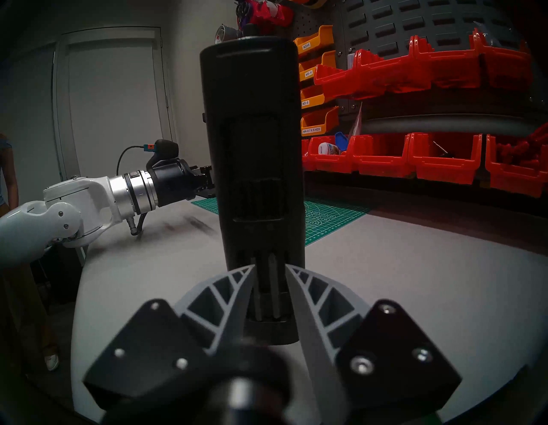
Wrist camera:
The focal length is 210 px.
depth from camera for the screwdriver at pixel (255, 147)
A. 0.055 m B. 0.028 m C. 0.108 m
C

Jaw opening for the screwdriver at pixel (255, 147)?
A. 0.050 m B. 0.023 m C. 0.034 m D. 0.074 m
A

